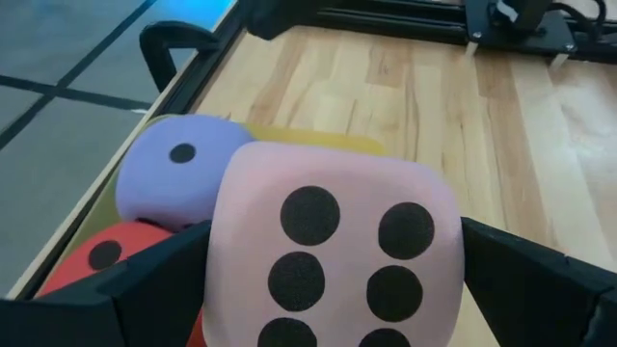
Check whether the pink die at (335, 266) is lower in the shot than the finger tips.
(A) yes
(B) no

A

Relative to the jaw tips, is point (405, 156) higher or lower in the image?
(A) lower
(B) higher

B

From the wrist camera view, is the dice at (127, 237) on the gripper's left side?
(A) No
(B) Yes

B

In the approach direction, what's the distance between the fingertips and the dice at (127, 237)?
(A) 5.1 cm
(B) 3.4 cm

A

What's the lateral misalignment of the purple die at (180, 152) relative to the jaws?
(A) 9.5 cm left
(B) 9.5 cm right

A

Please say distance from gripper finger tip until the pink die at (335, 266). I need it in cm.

2.3 cm.

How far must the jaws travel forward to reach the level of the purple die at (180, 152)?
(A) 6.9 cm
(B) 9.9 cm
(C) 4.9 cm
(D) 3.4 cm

B

